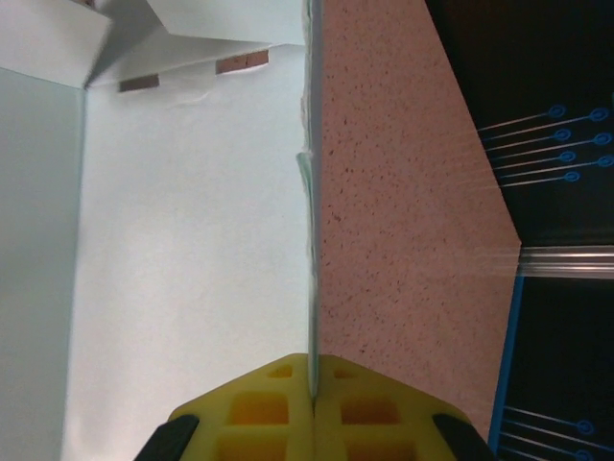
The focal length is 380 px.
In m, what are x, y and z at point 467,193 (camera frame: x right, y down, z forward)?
(0.195, -0.050, 0.458)

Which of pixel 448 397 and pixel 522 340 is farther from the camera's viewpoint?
pixel 522 340

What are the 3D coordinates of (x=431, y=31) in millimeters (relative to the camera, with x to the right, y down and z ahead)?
(133, -220, 403)

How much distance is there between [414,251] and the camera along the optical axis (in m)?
0.352

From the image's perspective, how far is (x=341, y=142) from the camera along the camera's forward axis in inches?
10.96

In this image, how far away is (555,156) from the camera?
1.643 ft

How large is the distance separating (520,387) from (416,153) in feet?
1.365

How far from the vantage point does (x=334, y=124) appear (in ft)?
0.899

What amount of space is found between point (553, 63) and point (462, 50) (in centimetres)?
9.8

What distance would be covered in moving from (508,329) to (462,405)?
0.224m

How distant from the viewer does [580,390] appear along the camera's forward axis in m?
0.510

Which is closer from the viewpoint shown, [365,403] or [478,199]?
[365,403]

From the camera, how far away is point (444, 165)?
0.411 meters

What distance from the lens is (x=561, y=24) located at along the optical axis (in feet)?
1.264

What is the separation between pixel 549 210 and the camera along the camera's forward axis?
57.6 cm

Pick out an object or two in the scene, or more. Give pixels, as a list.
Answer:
- raised panel (192, 240)

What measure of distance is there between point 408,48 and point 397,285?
0.229 m
